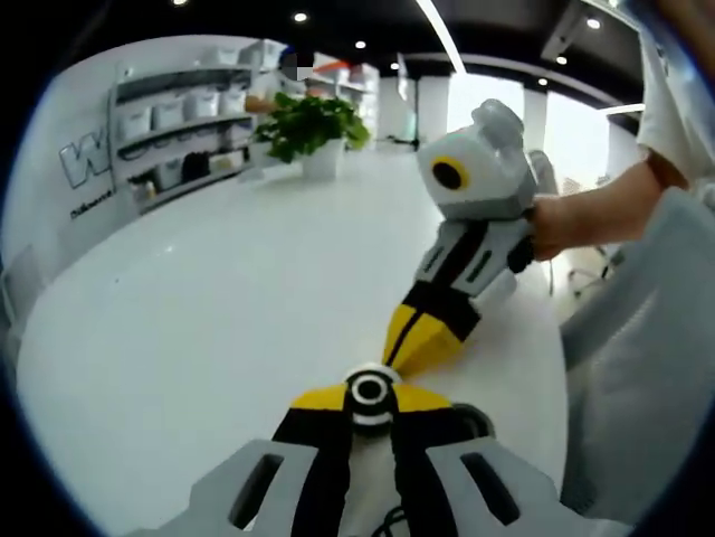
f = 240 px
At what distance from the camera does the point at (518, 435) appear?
Roughly 10.0 centimeters from the viewpoint.
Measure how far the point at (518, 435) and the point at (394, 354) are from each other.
It comes to 10.4 centimeters.
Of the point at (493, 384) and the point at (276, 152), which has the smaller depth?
The point at (493, 384), by the look of it.
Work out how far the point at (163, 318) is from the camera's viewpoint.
Maybe 18.6 centimeters.
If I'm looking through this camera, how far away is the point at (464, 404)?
The depth is 11.1 centimeters.
